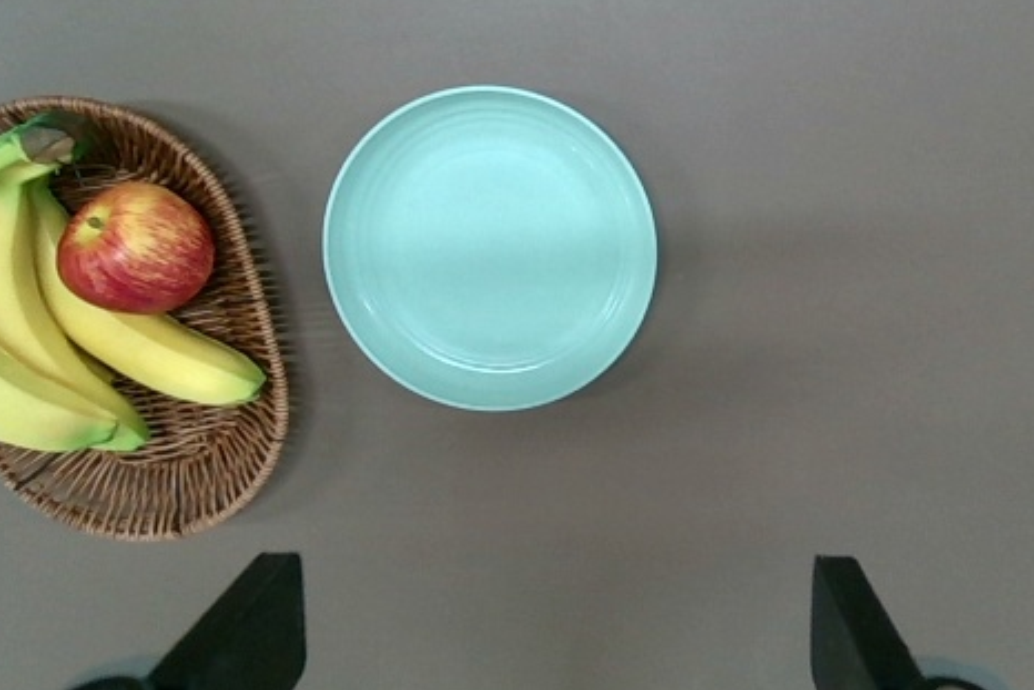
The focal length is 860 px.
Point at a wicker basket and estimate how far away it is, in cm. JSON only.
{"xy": [205, 460], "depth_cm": 55.3}
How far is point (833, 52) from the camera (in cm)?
50.7
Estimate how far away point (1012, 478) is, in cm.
56.3
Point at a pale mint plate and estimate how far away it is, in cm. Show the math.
Location: (487, 229)
Edges: (325, 248), (655, 248)
Span in the image = 655 − 325 = 330 px
True span ≈ 19.6 cm
Distance = focal length × true span ÷ span in the image = 860 × 19.6 ÷ 330 = 51.1 cm
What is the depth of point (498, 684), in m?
0.602
